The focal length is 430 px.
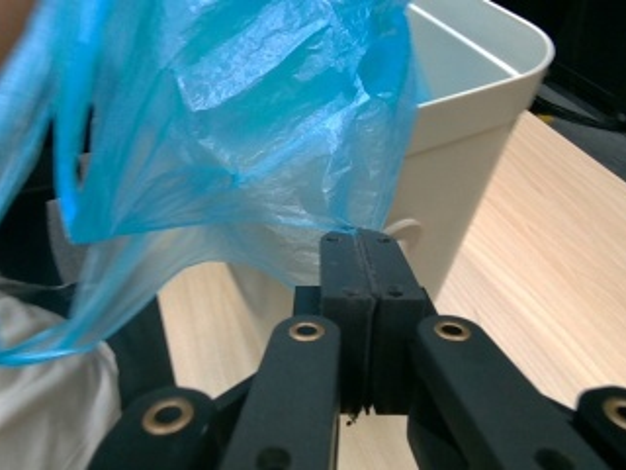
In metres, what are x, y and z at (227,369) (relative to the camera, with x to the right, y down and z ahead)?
(-0.080, 0.126, 0.401)

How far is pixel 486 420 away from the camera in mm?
53

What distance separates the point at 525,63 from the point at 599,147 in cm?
171.6

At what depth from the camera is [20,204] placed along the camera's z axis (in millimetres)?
495

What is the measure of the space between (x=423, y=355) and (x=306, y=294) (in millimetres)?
34

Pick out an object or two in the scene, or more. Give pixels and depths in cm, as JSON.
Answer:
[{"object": "bin", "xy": [462, 108], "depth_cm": 16.2}]

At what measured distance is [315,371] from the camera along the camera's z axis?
62mm

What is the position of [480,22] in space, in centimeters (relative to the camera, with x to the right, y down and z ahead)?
(8.5, -10.8, 21.5)

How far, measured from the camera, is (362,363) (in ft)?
0.27

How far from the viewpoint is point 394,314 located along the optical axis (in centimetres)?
7.9

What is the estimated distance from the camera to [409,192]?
0.630 feet

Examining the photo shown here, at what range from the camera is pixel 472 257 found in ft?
1.57

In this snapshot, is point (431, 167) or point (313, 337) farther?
point (431, 167)

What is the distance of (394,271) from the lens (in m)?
0.09

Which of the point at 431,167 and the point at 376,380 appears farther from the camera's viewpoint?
the point at 431,167

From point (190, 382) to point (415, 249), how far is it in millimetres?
264

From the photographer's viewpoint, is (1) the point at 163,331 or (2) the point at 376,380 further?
(1) the point at 163,331
